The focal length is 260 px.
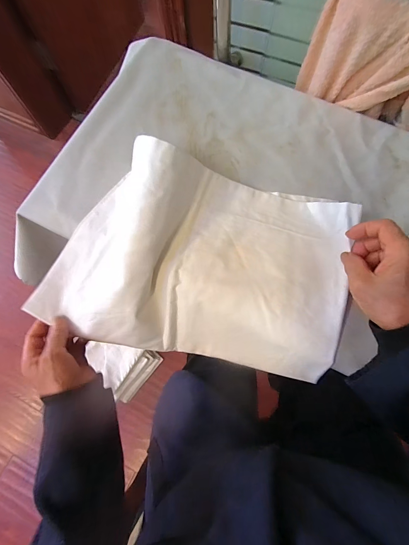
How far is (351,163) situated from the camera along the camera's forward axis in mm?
387

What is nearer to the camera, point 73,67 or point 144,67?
point 144,67

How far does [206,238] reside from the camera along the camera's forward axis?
0.34 m

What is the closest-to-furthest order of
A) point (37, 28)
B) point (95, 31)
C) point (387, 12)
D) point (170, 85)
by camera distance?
point (387, 12), point (170, 85), point (37, 28), point (95, 31)

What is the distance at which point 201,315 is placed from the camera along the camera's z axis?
0.35 meters

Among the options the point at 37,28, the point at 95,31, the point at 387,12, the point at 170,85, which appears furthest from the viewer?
the point at 95,31

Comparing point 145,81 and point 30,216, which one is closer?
point 30,216

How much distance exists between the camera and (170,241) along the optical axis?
338mm

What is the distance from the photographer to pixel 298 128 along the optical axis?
1.317 feet

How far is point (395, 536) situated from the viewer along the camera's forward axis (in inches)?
7.15

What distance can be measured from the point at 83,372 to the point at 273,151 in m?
0.40

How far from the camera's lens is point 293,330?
315mm

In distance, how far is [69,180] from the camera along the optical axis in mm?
382

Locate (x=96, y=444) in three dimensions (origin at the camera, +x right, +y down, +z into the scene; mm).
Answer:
(-130, 208, 319)

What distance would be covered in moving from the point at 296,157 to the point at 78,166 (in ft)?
1.05

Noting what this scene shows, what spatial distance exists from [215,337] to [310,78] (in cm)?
43.9

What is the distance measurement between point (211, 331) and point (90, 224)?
0.716ft

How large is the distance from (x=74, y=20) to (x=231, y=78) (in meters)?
1.03

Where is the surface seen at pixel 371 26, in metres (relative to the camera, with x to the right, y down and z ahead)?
(0.200, -0.295, 0.313)

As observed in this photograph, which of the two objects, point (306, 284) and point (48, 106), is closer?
point (306, 284)

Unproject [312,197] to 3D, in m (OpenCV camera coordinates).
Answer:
(0.152, -0.106, 0.368)

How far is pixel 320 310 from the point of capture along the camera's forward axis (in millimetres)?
315

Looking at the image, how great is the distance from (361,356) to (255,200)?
0.770 feet
